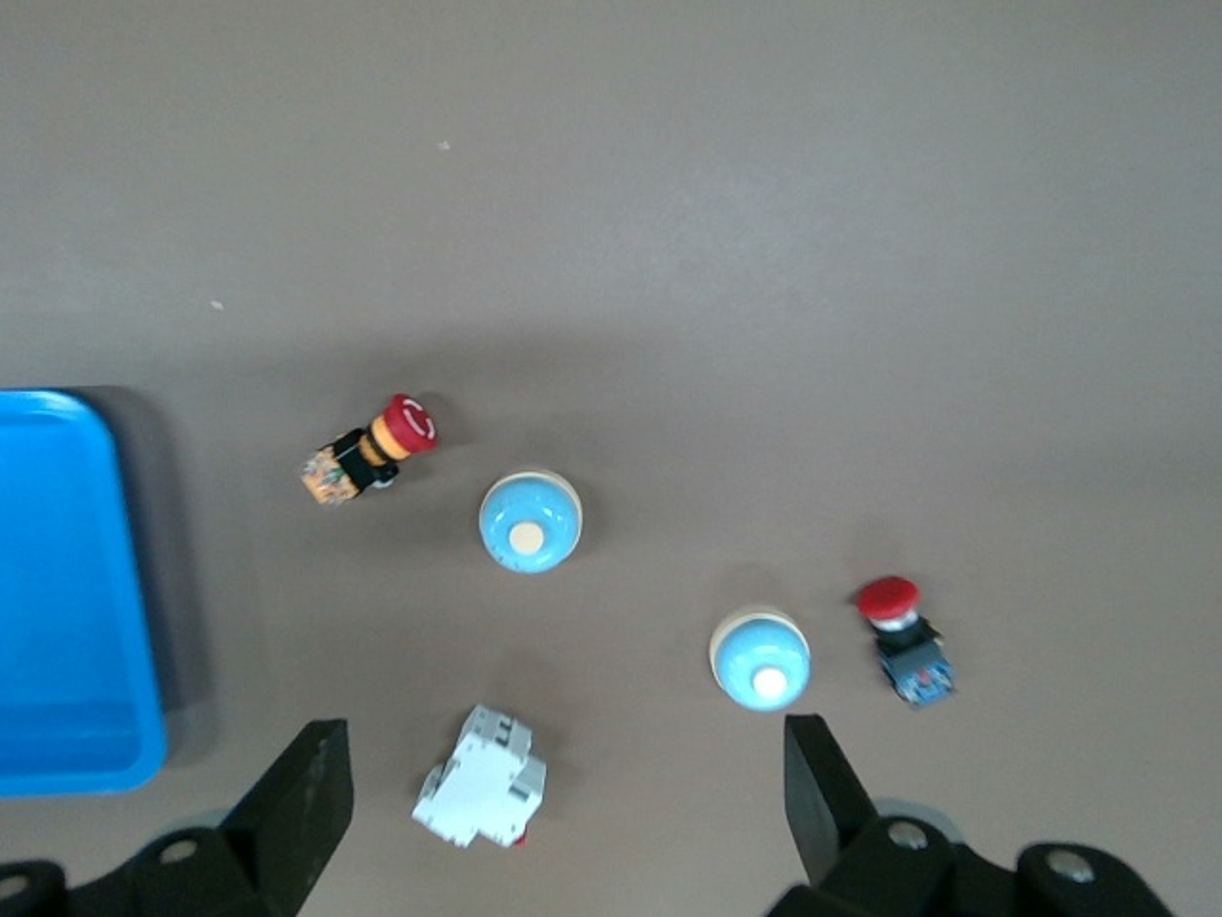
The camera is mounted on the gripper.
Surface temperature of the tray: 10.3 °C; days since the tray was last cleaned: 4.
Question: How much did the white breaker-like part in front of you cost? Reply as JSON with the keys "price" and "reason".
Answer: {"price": null, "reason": "The price can't be told from the photo."}

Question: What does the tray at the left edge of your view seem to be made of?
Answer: It seems to be made of smooth, shiny plastic.

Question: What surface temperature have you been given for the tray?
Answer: The tray's surface temperature is given as 10.3 °C.

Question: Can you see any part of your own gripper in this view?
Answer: Yes, both black fingers.

Question: Not the length, the width: how wide is the white breaker located at 482,780 (cm)? No need to be exact.
Answer: 7

